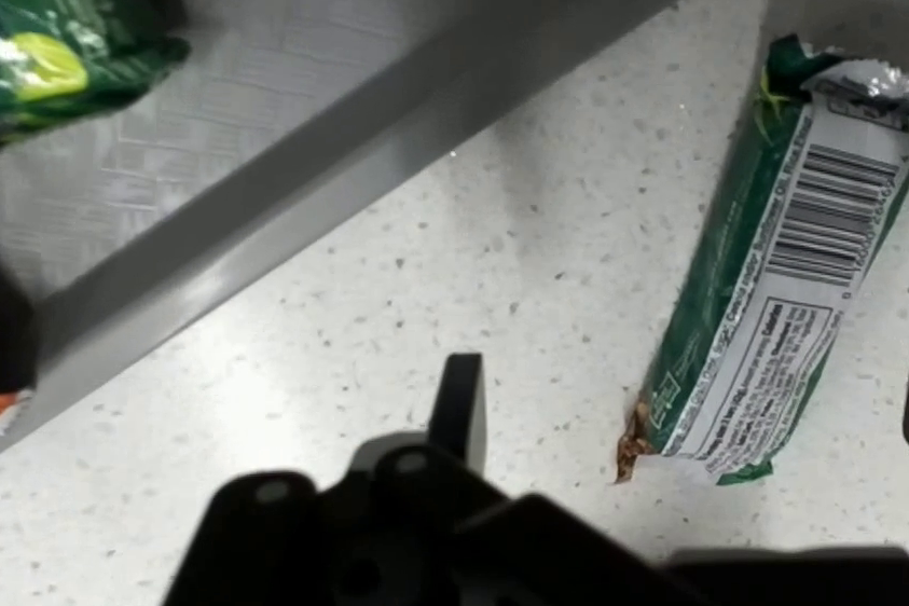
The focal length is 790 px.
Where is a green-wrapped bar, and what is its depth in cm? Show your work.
Pixel: (789, 278)
Endpoints: (702, 464), (869, 58)
Size in pixels = sqrt((869 - 702)**2 + (464 - 58)**2) = 439 px
Actual size ~ 11.0 cm
Distance from the camera = focal length * actual size / size in pixels = 790 * 11.0 / 439 = 19.8 cm
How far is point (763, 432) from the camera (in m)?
0.21
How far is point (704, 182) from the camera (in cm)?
20.4
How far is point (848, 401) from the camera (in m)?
0.24
